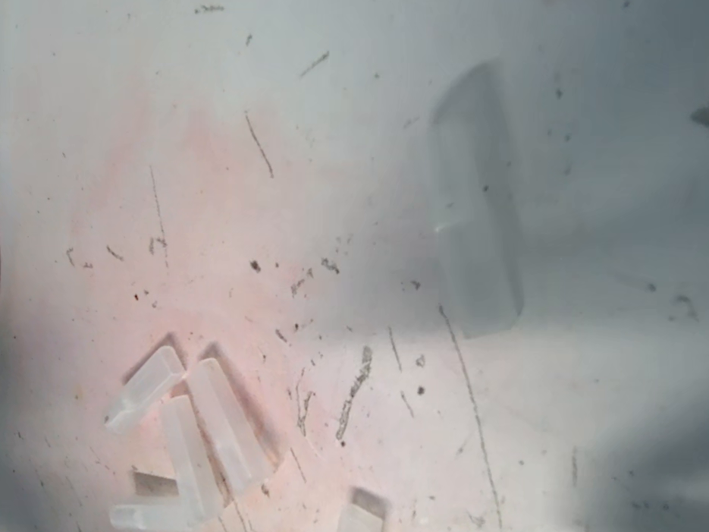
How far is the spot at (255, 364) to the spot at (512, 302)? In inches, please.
3.2 in
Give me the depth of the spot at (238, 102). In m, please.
0.149 m
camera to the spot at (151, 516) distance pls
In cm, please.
19.0 cm
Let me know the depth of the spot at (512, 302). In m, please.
0.111 m
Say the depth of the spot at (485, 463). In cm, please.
11.7 cm
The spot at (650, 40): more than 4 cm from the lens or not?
yes
